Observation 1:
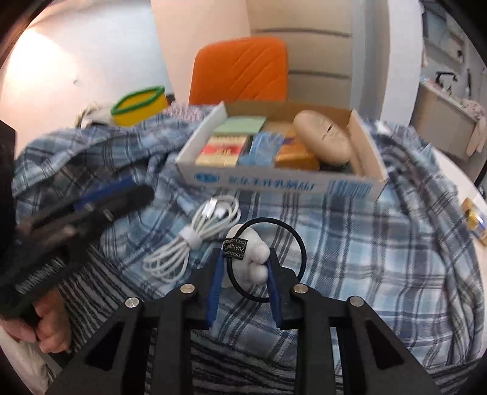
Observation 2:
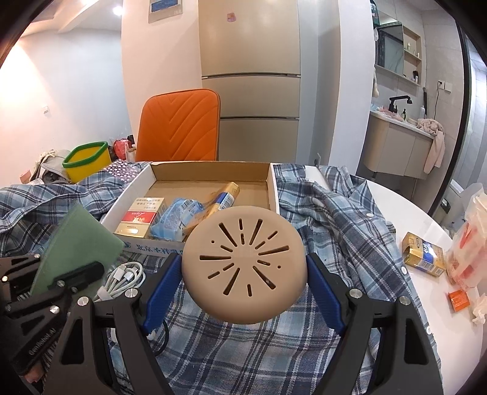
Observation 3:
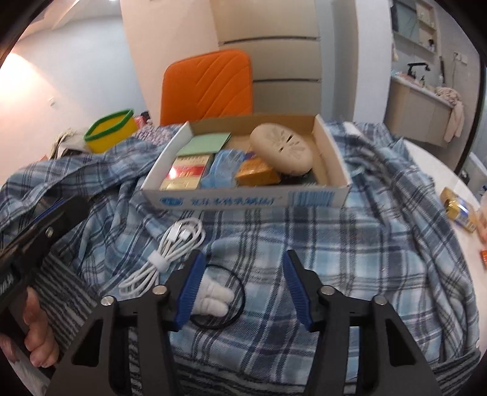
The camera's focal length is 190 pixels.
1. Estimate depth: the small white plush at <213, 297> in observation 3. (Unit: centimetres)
13.0 cm.
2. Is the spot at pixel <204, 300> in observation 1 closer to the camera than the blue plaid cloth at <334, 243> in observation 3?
Yes.
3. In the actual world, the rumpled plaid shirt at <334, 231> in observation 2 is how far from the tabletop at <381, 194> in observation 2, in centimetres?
20.2 cm.
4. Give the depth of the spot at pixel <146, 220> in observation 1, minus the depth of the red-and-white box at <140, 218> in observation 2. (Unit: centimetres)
-3.2 cm.
